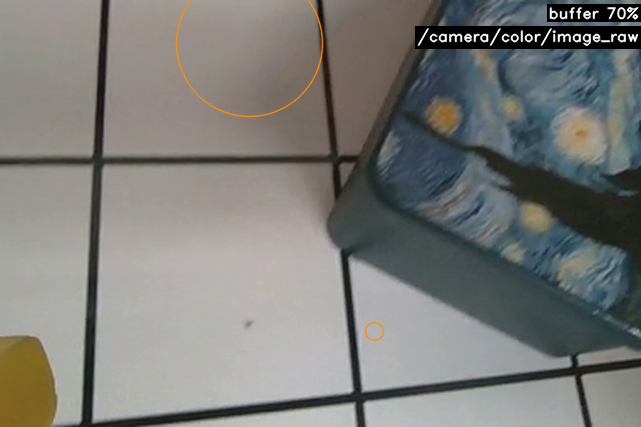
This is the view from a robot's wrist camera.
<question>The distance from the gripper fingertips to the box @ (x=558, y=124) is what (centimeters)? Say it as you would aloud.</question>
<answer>Seventeen centimetres</answer>
